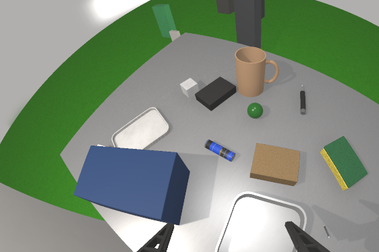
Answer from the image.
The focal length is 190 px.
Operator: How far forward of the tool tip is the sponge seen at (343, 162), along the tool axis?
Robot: about 20.9 cm
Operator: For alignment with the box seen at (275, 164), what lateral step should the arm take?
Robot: 10.6 cm to the right
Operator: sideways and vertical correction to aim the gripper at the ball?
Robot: 7.6 cm to the right, then 7.5 cm up
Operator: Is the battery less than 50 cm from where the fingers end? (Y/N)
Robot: Y
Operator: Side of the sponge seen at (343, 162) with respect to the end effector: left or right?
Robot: right
